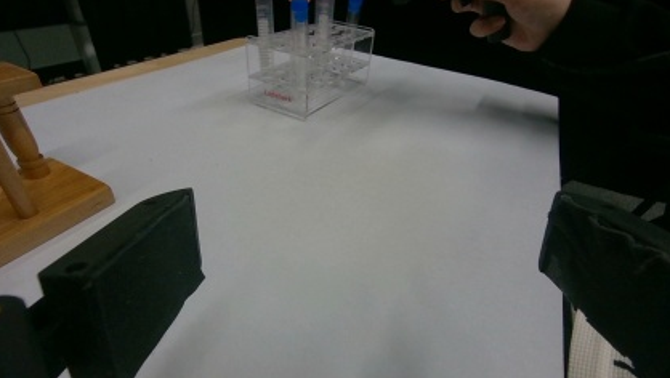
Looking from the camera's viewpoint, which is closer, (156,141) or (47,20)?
(156,141)

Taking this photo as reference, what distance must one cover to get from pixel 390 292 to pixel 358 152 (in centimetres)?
16.3

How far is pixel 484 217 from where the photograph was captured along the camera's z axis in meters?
0.270

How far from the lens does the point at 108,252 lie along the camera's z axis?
6.0cm

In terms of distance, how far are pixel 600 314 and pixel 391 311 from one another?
0.429 feet

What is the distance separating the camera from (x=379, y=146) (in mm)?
349

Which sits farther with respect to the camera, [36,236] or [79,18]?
[79,18]

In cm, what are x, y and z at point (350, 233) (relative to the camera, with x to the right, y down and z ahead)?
(1.1, 3.1, 24.3)

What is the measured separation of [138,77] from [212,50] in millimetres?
216

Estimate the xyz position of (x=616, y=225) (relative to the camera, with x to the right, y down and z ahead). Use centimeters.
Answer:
(5.6, 0.7, 6.9)

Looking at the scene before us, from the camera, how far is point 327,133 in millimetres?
362

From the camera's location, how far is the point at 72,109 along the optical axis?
14.18 inches

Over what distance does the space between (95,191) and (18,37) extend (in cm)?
166.8

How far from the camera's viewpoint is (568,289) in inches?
3.17

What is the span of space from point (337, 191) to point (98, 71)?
1779mm

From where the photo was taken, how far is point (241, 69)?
502mm

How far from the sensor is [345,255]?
0.226 m

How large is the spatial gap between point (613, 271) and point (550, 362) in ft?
0.459

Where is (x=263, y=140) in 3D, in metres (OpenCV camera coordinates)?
(-0.070, -0.048, 0.341)

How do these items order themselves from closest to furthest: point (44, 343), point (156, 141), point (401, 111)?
point (44, 343) → point (156, 141) → point (401, 111)

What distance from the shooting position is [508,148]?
1.211 feet

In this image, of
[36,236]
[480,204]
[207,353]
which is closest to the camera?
[207,353]

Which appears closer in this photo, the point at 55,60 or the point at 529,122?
the point at 529,122
